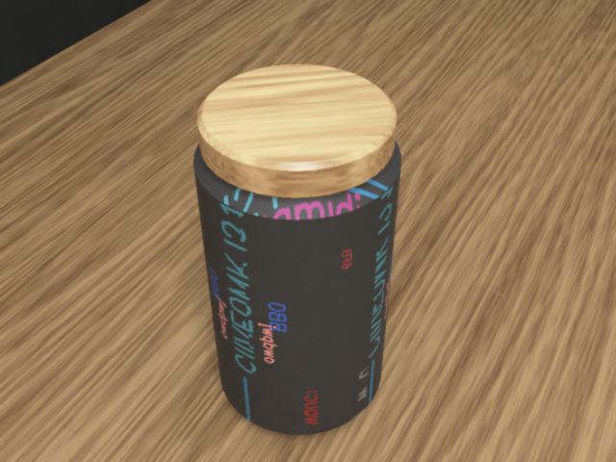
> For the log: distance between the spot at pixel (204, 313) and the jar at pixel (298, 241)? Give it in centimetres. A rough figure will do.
15
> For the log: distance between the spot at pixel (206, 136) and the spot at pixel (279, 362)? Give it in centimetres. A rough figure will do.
10
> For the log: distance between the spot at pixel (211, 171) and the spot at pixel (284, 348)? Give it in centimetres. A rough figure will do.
8
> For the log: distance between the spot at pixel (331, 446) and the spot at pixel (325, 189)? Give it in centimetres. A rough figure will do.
14
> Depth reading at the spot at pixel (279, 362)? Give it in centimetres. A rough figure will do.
30
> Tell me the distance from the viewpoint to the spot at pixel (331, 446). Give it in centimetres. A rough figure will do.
33
